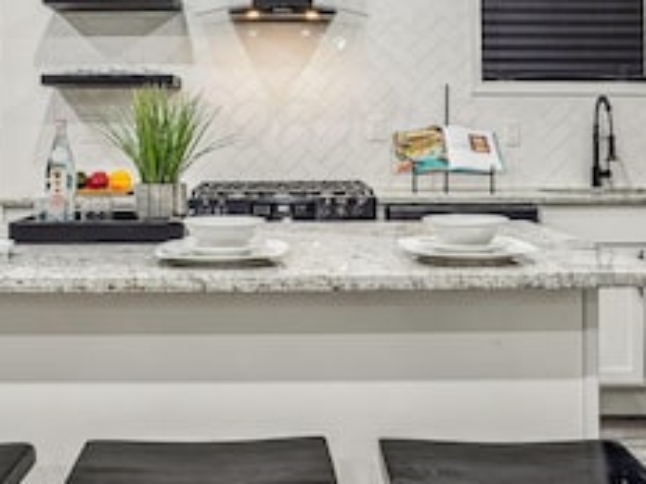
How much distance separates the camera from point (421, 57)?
194 inches

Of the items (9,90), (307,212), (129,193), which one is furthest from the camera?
(9,90)

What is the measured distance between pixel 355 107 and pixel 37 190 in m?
1.54

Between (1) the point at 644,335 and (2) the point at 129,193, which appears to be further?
(1) the point at 644,335

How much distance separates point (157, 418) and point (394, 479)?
1.98 ft

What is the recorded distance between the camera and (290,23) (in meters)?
4.86

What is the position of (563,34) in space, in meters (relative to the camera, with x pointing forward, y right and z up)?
(4.97, 1.15, 1.00)

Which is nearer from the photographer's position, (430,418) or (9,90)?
(430,418)

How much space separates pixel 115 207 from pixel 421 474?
1.39 meters

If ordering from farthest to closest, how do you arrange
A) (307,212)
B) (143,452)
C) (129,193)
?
(307,212), (129,193), (143,452)

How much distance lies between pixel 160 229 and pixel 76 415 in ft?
1.93

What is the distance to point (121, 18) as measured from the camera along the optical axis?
485cm

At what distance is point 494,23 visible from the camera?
4954 millimetres

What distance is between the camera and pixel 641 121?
5000 mm

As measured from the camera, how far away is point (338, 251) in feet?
7.22

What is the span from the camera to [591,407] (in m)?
2.16

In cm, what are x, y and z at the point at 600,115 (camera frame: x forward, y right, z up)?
(498, 132, 61)

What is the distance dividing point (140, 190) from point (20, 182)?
2.51 metres

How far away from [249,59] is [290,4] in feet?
1.46

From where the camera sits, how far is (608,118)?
498cm

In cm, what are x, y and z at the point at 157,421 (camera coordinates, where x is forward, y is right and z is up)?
(212, -33, -35)

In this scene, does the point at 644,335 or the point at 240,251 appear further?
the point at 644,335

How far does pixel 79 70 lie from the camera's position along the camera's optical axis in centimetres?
481
